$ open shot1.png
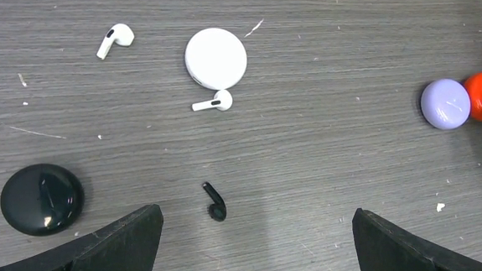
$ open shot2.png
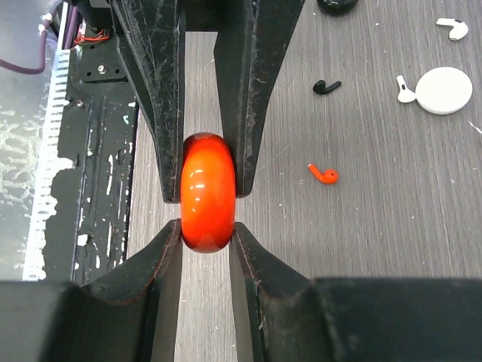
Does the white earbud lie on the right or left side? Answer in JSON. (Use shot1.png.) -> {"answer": "left"}
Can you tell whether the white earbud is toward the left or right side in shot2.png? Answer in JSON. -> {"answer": "right"}
